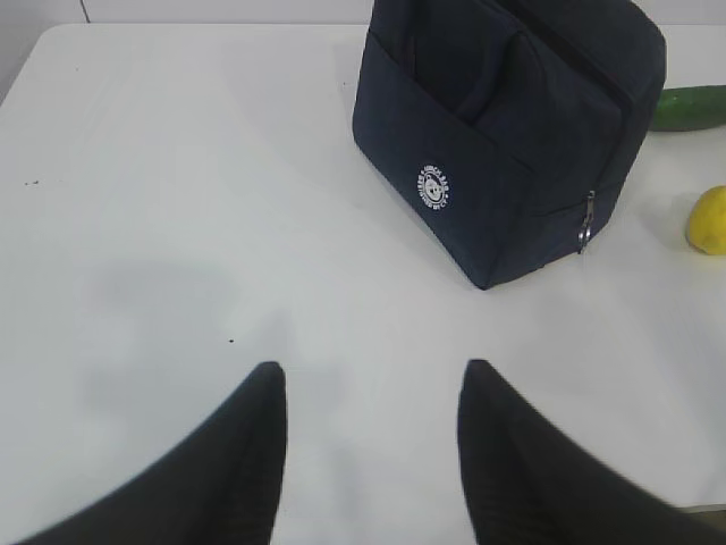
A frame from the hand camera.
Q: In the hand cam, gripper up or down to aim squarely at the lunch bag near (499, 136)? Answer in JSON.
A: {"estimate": "up"}
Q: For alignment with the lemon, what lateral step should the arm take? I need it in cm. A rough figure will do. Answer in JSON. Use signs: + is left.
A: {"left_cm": -28}
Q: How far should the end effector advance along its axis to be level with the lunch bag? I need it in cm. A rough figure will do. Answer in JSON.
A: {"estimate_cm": 27}
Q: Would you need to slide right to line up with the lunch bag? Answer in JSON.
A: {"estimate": true}
